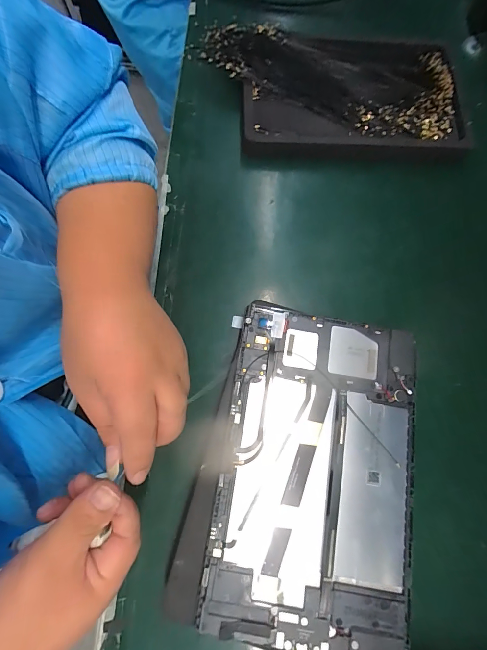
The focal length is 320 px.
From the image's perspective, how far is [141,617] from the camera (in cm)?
24.3

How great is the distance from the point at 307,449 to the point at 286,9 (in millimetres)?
517

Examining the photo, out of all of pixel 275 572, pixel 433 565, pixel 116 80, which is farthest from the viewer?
pixel 433 565

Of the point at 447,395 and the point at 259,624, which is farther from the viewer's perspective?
the point at 447,395

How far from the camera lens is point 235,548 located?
0.238 m

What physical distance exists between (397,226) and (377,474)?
0.786 ft

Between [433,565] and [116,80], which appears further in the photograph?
[433,565]

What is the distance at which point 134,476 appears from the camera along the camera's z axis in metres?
0.187

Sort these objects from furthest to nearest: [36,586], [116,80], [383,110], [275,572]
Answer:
[383,110] → [275,572] → [116,80] → [36,586]

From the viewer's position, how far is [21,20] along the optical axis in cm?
16.2

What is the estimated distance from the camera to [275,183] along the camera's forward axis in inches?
13.49

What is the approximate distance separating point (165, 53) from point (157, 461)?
79.4 cm

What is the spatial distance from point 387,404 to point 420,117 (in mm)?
315

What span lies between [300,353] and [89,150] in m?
0.210

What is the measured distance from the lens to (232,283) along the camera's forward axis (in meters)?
0.316

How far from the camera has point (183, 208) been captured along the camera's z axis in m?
0.335

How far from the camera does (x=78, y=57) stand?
186 mm

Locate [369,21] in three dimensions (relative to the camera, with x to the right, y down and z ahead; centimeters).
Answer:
(16.8, -40.5, 43.1)

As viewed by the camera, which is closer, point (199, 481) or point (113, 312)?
point (113, 312)

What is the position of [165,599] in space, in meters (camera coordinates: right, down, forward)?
(-0.058, 0.202, 0.237)

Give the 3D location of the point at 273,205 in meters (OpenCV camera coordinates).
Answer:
(0.032, -0.125, 0.338)

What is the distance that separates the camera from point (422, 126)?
1.151 ft
